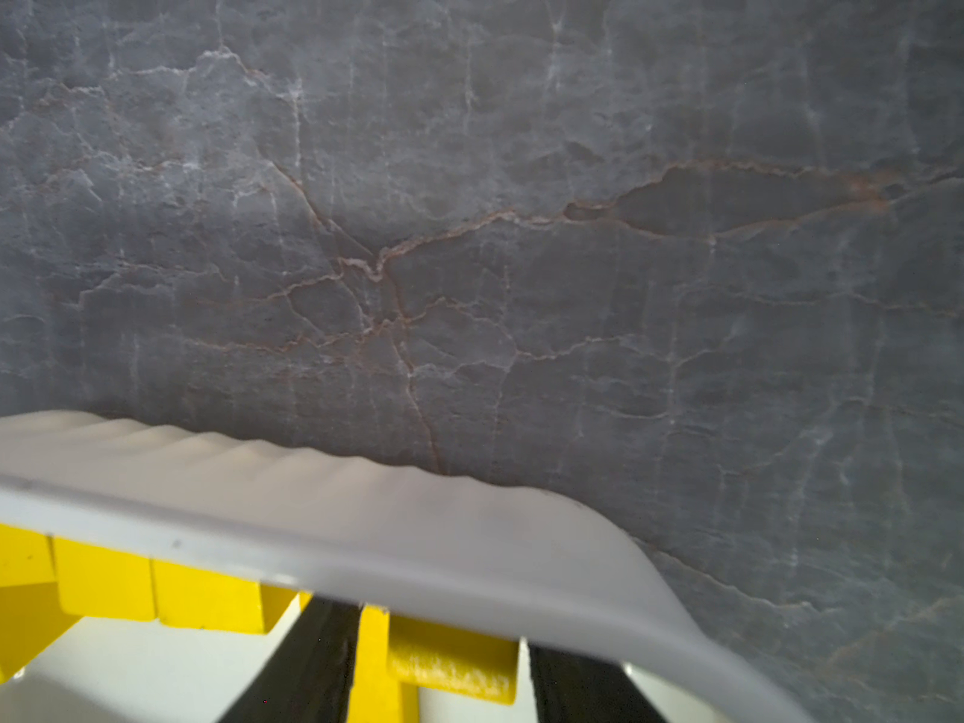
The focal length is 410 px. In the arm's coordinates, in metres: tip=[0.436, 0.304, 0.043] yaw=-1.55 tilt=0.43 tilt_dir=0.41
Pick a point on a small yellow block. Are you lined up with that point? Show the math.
Small yellow block: pixel (8, 553)
Going straight down, the gripper lands at: (455, 527)
Error right in the image ≈ -0.111 m
Error up in the image ≈ 0.001 m
Image right, in the arm's axes = (cos(yaw), sin(yaw)) = (cos(-1.55), sin(-1.55)) = (0.021, -1.000)
Image up, in the arm's axes = (-sin(yaw), cos(yaw)) = (1.000, 0.021)
Move = error right × image right + error up × image up = -0.111 × (0.021, -1.000) + 0.001 × (1.000, 0.021) = (-0.001, 0.111) m
Goal = tip + move = (0.436, 0.304) + (-0.001, 0.111) = (0.435, 0.415) m
Distance to move = √((-0.001)² + 0.111²) = 0.111 m
Lined up (within 0.02 m)? 0.111 ≥ 0.02, so no
